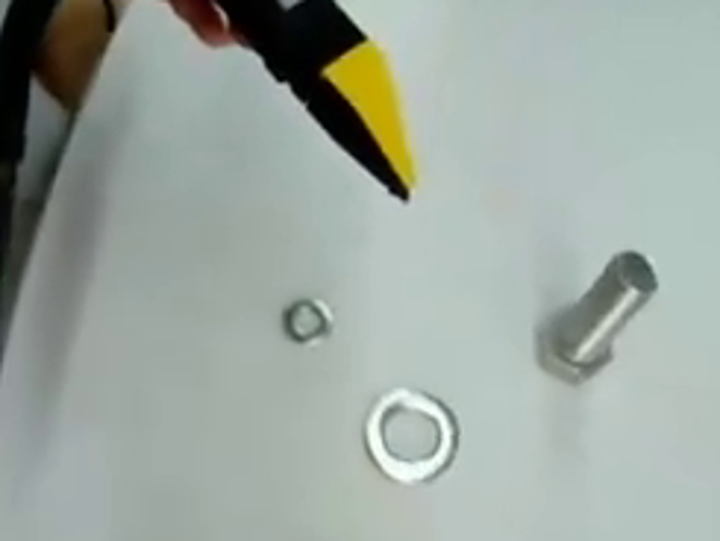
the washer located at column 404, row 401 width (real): 3.6 centimetres
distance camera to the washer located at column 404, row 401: 24.0 centimetres
